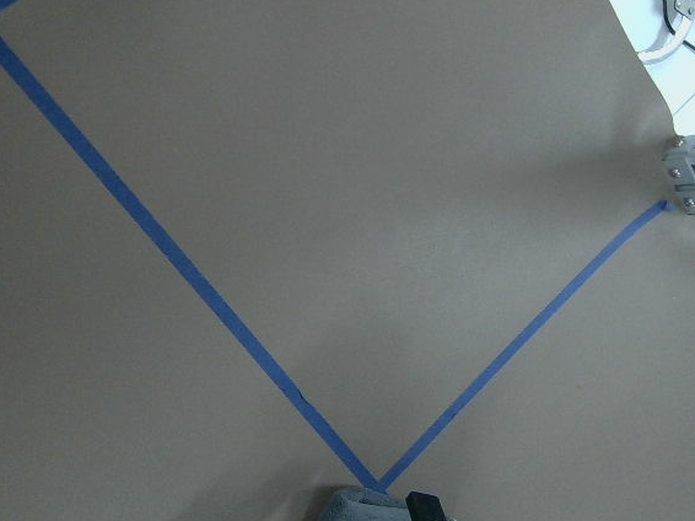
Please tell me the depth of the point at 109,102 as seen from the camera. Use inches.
Maybe 13.6 in.
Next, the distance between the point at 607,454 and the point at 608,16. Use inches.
It's about 14.9 in.
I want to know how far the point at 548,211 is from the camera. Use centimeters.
It's roughly 47.1 cm from the lens.
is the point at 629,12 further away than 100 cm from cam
no
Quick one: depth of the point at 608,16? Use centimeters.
Somewhere near 47.9 cm.
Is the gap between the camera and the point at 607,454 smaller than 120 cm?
yes
